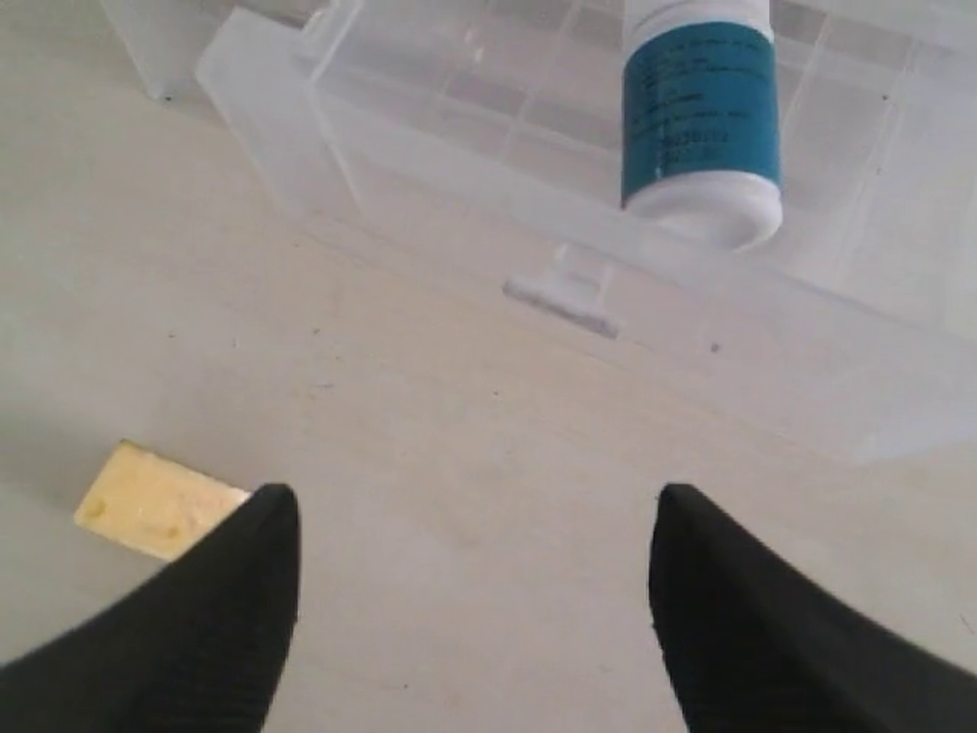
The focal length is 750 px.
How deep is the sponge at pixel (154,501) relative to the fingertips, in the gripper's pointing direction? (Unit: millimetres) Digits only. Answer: 146
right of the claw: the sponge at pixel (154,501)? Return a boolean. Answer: False
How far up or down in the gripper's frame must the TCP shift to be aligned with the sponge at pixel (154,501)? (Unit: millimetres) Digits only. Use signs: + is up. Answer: -87
